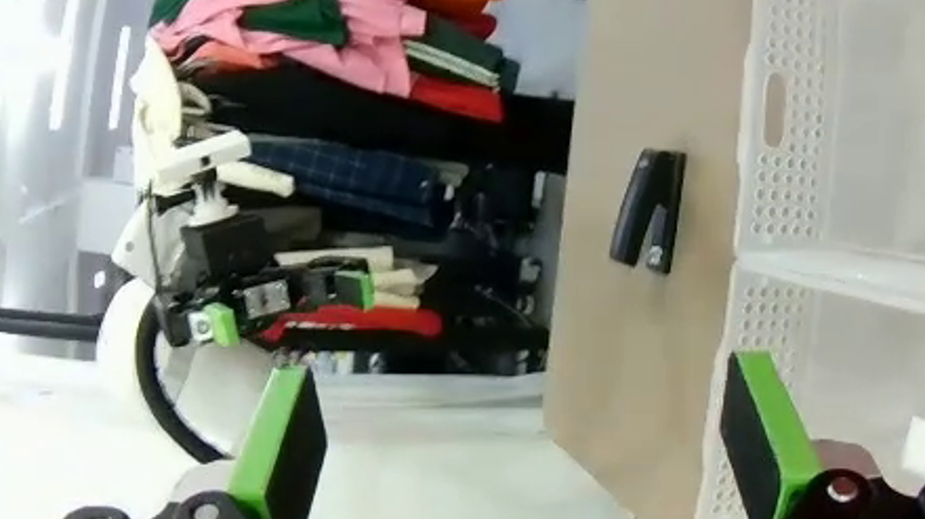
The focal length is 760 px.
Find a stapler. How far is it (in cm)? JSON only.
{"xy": [646, 211], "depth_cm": 69.8}
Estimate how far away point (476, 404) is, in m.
2.02
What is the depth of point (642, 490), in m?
0.71
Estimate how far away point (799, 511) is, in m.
0.09
